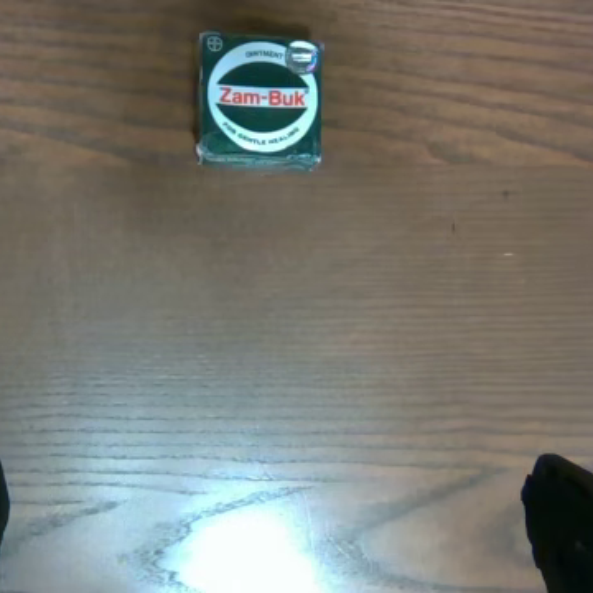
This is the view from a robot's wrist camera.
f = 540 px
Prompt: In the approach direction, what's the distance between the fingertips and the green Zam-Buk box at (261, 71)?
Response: 222 millimeters or so.

